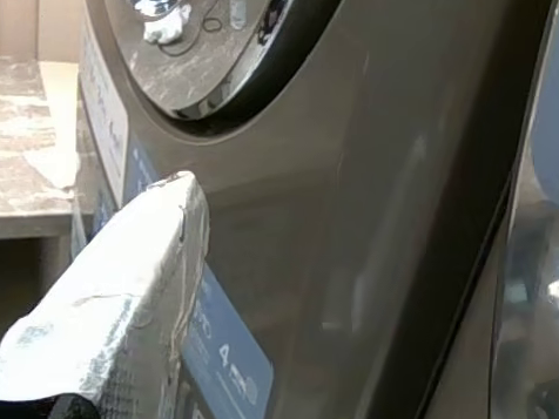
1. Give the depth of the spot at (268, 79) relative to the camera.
The camera is separated from the spot at (268, 79) by 412 millimeters.
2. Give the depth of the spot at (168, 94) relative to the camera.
The camera is separated from the spot at (168, 94) by 534 millimeters.
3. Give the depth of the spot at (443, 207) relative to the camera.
The camera is separated from the spot at (443, 207) by 324 millimeters.
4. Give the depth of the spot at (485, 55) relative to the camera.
The camera is separated from the spot at (485, 55) by 288 millimeters.
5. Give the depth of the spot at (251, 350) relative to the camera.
The camera is separated from the spot at (251, 350) by 452 millimeters.
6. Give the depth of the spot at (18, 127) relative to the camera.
The camera is separated from the spot at (18, 127) by 1269 millimeters.
